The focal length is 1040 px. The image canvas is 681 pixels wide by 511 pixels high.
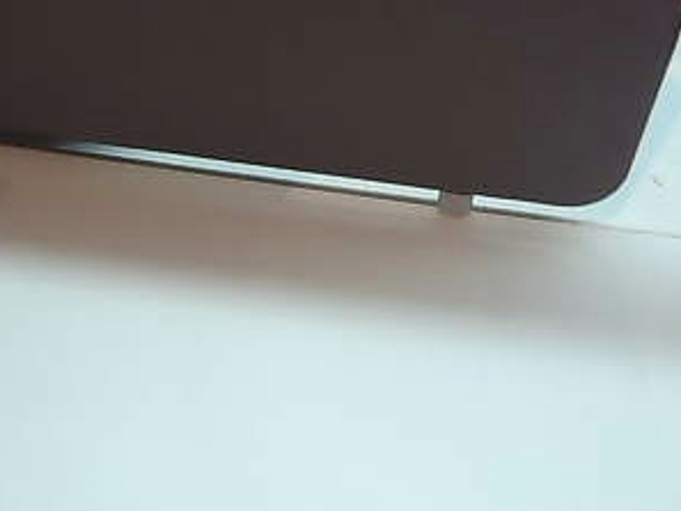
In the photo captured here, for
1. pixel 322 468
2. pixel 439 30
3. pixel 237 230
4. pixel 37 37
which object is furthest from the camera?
pixel 237 230

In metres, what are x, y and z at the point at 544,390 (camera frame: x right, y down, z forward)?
(0.121, 0.080, 0.620)

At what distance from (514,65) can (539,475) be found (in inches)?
9.21

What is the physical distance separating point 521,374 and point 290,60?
234 millimetres

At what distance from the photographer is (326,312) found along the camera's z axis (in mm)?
655

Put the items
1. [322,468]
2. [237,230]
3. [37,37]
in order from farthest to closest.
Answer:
[237,230] > [37,37] > [322,468]

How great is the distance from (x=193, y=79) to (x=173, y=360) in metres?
0.178

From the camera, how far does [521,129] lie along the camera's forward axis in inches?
25.72

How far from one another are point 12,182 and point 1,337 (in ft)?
0.472

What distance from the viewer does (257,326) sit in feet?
2.107

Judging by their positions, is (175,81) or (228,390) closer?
(228,390)

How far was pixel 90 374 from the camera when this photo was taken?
0.607 meters

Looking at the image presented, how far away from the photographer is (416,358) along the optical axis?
63.2 cm

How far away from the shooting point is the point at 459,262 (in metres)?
0.694

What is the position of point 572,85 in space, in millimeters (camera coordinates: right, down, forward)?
(133, -97, 625)

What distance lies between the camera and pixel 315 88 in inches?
25.69

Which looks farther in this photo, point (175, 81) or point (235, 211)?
point (235, 211)

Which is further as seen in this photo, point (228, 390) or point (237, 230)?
point (237, 230)

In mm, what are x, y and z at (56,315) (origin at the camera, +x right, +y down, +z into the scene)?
(-177, 37, 639)

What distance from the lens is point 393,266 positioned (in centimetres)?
68.7

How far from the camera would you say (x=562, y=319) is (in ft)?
2.173

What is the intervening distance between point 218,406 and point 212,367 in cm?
3.0

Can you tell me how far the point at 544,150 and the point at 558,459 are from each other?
0.641 ft
